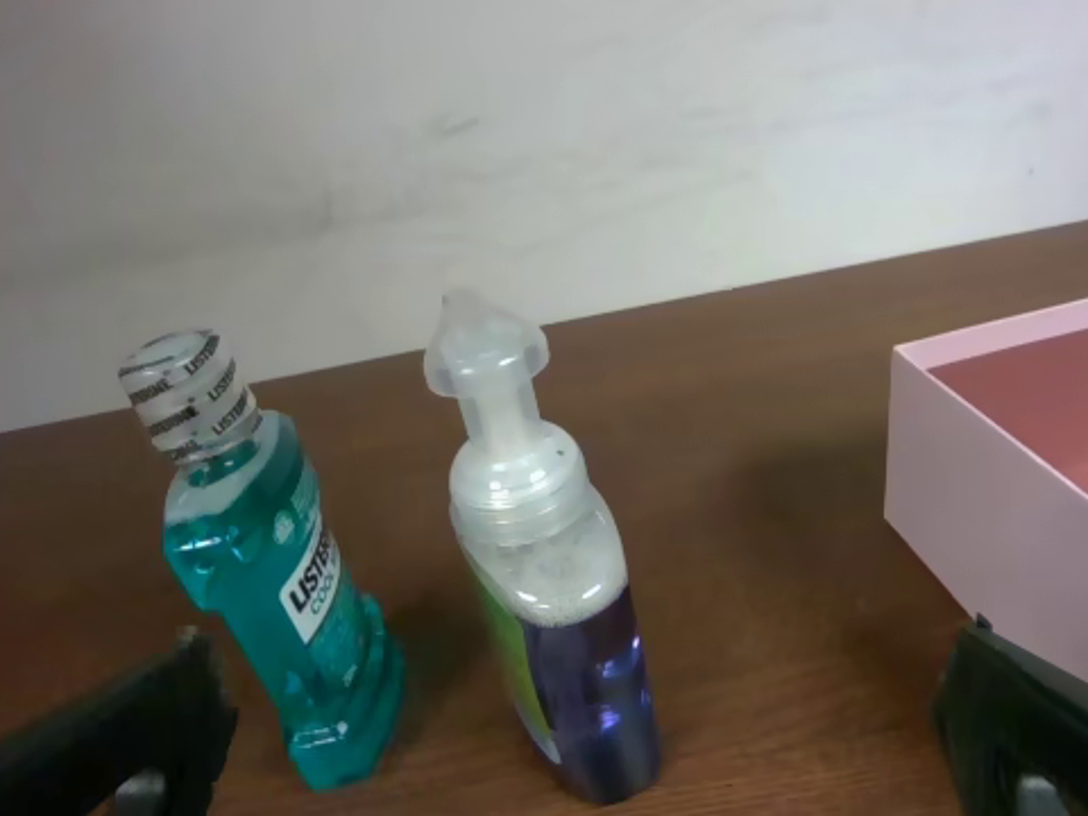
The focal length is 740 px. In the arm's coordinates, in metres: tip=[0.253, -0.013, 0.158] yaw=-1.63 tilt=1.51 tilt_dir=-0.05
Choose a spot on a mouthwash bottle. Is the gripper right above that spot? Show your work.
Mouthwash bottle: at (252, 551)
Where the gripper would land: below the image
Gap right in the image ≈ -0.117 m
Gap up in the image ≈ 0.111 m
Image right, in the arm's axes = (cos(yaw), sin(yaw)) = (cos(-1.63), sin(-1.63)) = (-0.059, -0.998)
Image up, in the arm's axes = (-sin(yaw), cos(yaw)) = (0.998, -0.059)
Move = gap right × image right + gap up × image up = -0.117 × (-0.059, -0.998) + 0.111 × (0.998, -0.059) = (0.118, 0.110) m
New position = tip + move = (0.253, -0.013) + (0.118, 0.110) = (0.371, 0.097) m
Distance to move = √(0.118² + 0.110²) = 0.161 m
Lined up (within 0.02 m)? 0.161 ≥ 0.02, so no
